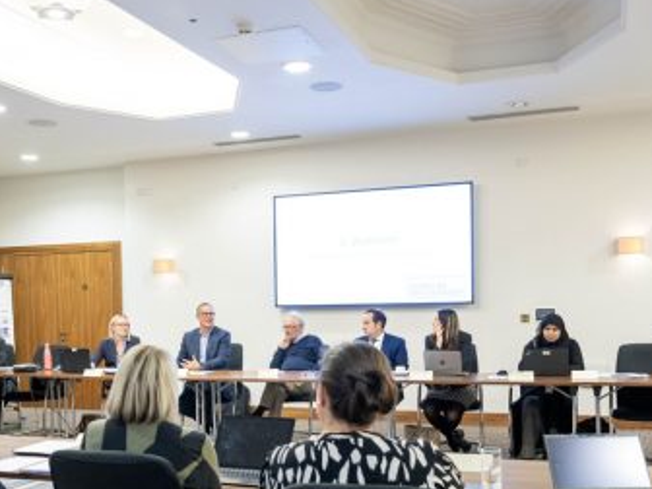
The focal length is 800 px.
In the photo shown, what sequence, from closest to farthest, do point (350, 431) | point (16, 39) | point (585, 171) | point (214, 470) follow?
1. point (350, 431)
2. point (214, 470)
3. point (16, 39)
4. point (585, 171)

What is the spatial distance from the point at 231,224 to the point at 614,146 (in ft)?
13.1

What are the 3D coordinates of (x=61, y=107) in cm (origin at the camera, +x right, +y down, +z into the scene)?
(-224, -116, 658)

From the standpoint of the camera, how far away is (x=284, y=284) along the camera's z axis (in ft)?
28.4

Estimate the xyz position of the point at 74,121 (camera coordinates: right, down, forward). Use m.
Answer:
(-2.30, -1.13, 7.10)

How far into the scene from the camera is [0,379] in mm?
7615

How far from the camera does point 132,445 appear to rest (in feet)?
7.69

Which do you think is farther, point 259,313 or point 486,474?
point 259,313

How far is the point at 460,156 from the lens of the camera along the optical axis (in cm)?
810

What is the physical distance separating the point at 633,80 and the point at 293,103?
2.69m

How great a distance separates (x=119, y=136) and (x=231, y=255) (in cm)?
191

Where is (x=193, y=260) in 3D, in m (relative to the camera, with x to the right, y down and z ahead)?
(-1.53, 0.19, 9.05)

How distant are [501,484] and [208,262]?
6.63 m

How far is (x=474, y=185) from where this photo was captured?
8066mm

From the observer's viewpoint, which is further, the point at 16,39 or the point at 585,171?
the point at 585,171

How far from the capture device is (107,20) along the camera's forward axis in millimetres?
6144

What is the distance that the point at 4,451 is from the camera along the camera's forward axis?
10.8 feet

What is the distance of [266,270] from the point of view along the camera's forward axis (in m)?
8.78

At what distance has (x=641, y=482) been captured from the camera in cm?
251

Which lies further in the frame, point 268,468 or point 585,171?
point 585,171

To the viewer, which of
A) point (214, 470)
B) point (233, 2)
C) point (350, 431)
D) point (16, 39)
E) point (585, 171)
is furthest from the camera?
point (585, 171)

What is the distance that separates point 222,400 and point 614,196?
410 centimetres

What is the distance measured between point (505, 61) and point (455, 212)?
2109 mm
